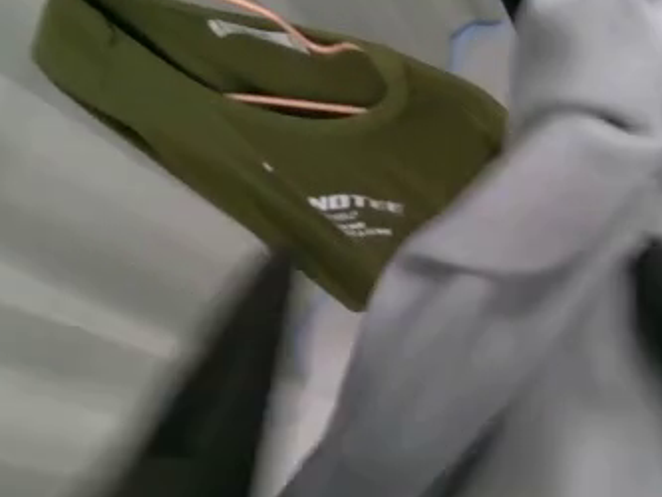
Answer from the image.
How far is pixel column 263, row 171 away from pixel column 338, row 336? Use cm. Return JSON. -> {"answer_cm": 93.5}
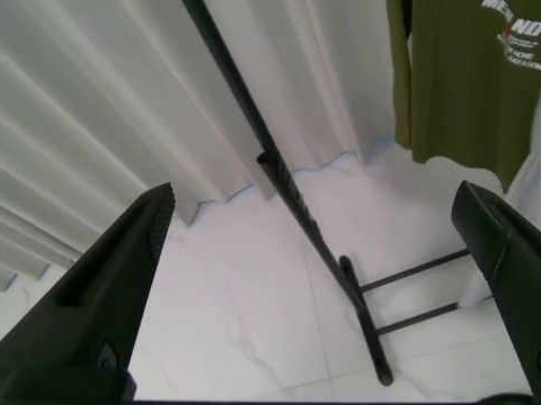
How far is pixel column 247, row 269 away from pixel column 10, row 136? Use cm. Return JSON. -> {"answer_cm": 90.0}
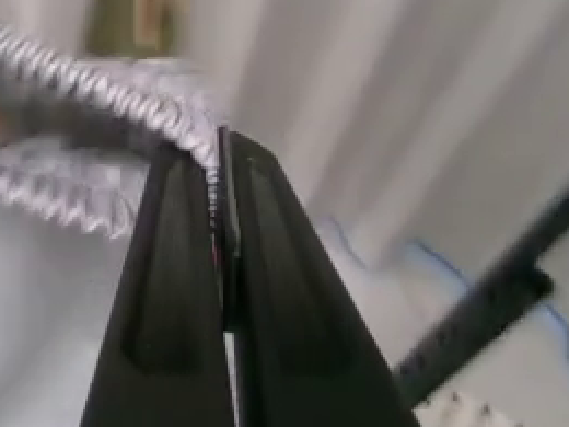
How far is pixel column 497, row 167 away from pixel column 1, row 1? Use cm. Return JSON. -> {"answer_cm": 98.6}
